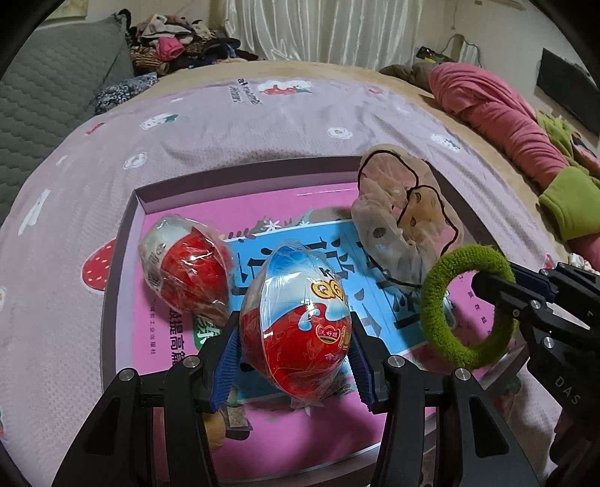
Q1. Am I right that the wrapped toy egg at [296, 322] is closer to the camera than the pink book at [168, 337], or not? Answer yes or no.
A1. Yes

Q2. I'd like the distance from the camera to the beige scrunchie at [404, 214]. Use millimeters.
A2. Its depth is about 156 millimeters.

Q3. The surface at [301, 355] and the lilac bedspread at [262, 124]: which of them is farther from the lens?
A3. The lilac bedspread at [262, 124] lies farther out.

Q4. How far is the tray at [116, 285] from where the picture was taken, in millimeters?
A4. Maybe 119 millimeters.

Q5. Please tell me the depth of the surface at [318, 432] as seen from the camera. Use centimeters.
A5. Roughly 10 centimeters.

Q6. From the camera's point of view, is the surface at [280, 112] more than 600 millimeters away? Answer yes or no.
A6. No

